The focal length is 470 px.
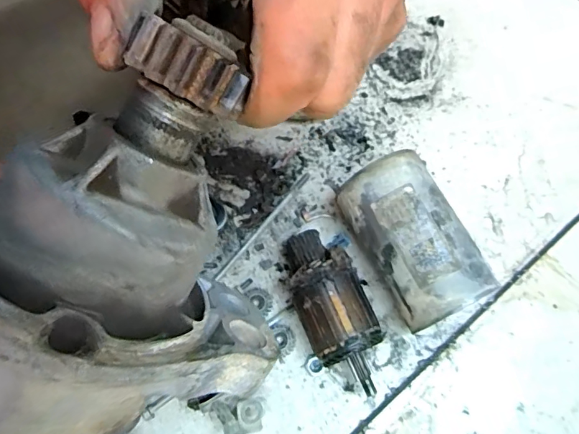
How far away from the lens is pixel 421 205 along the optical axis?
28.2cm

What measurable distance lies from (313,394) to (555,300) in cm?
18.4

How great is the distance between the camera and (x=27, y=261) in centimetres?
11.2

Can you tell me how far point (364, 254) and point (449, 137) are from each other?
0.126m

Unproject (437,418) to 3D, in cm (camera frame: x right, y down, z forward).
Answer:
(9.6, 13.1, 29.9)

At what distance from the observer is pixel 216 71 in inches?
4.69

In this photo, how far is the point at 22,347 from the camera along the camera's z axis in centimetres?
10.4

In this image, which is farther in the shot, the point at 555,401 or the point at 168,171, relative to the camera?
the point at 555,401

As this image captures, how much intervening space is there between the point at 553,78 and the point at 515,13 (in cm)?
7.4

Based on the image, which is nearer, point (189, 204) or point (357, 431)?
point (189, 204)

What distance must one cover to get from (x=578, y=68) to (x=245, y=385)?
40.6cm

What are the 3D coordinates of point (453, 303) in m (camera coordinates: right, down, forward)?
(0.095, 0.050, 0.265)

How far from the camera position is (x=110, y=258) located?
0.370ft

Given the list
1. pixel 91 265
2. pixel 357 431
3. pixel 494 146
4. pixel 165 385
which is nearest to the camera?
pixel 91 265

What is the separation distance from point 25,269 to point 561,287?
0.338 meters

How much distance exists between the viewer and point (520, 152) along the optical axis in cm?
36.8

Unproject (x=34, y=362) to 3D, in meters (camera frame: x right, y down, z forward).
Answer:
(-0.056, 0.032, 0.105)

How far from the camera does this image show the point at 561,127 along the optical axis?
0.376 m

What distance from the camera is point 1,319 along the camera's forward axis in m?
0.104

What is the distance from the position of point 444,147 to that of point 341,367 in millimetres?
189

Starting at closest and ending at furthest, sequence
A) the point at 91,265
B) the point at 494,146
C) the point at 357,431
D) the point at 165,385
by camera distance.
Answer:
the point at 91,265, the point at 165,385, the point at 357,431, the point at 494,146

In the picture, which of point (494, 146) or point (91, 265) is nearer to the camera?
point (91, 265)

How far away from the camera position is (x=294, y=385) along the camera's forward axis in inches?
12.12
